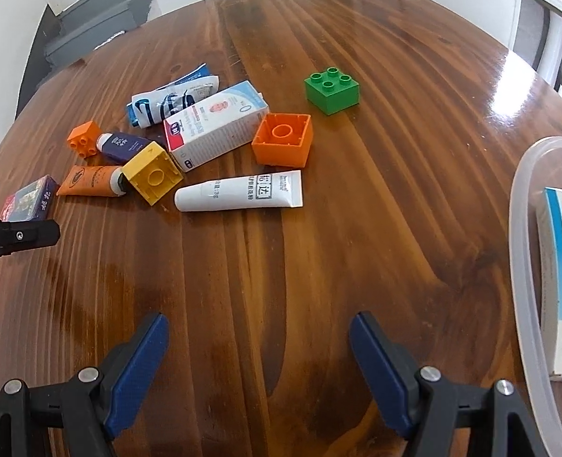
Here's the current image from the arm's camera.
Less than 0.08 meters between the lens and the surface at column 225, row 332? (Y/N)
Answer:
N
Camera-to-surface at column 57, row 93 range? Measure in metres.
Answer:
Approximately 0.423 meters
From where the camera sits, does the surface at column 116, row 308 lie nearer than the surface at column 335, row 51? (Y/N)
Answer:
Y
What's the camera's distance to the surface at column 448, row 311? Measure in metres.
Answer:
Approximately 0.122 meters
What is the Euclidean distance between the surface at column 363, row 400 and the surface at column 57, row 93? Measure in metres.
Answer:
Approximately 0.696 meters
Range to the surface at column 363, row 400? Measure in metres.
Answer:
Approximately 0.110 meters
